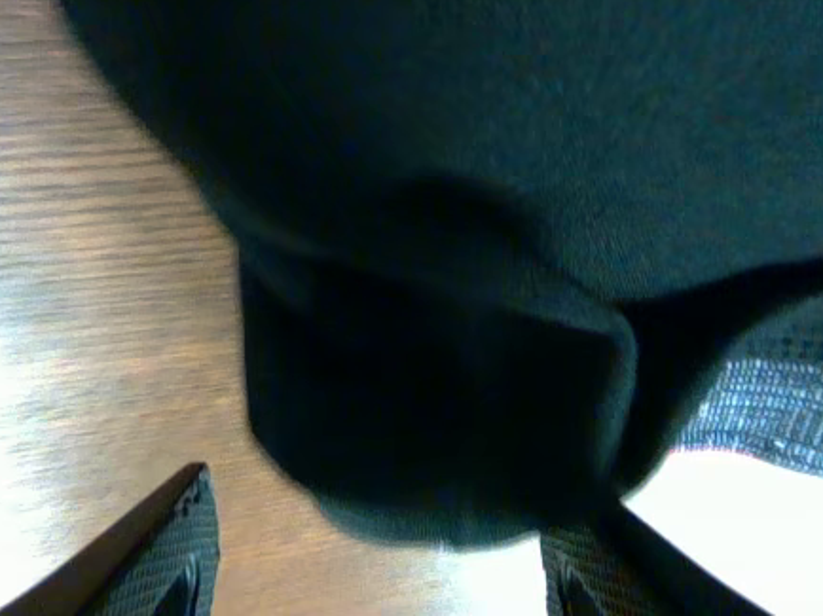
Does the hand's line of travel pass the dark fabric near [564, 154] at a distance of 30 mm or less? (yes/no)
no
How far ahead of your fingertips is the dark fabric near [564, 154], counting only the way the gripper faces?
32 mm
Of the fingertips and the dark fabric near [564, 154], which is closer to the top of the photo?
the dark fabric near [564, 154]
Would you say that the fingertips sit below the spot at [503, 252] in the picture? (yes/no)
yes
